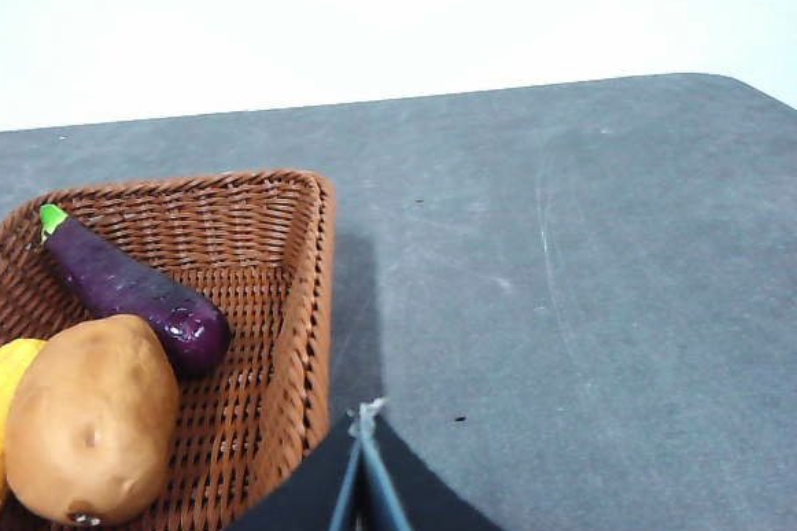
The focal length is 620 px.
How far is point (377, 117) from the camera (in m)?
0.665
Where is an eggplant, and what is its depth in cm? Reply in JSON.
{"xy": [113, 284], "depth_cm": 31.4}
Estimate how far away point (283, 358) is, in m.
0.273
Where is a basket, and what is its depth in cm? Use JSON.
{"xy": [243, 236], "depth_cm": 39.6}
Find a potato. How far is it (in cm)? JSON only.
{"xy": [93, 408], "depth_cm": 22.2}
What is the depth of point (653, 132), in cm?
56.4
